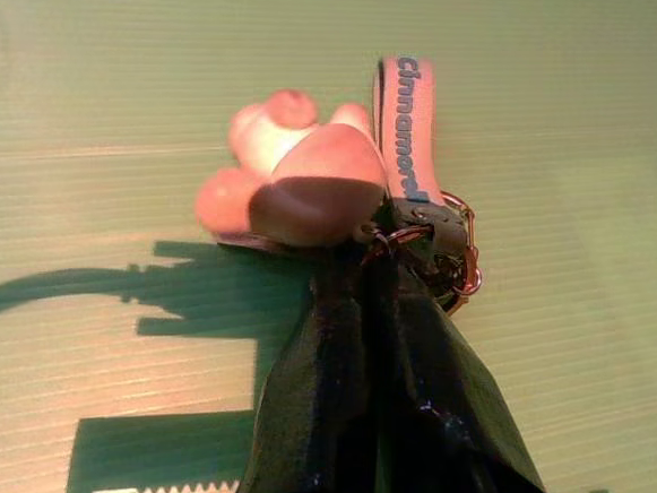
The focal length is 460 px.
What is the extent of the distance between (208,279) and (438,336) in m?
0.055

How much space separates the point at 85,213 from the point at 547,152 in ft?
0.410

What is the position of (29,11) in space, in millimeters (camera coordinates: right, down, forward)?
(-78, -62, 120)

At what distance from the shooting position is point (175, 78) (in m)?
0.121

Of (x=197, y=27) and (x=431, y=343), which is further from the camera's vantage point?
(x=197, y=27)

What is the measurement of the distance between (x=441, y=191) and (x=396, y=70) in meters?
0.034

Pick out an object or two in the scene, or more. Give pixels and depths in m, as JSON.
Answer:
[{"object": "keychain", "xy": [416, 206], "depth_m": 0.109}]

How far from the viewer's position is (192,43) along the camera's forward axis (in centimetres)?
12.6

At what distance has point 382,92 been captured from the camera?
117 mm

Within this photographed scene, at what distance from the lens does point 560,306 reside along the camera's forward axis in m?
0.117

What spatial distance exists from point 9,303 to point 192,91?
0.217 ft

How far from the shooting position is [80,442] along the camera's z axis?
8.7 cm

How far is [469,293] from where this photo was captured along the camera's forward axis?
0.346 ft

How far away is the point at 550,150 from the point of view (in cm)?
13.5

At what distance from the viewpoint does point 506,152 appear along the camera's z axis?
0.130m

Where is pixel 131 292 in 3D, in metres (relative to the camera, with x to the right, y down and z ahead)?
(-0.042, 0.010, 0.098)

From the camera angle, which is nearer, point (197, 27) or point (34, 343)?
point (34, 343)

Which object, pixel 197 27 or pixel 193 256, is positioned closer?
pixel 193 256
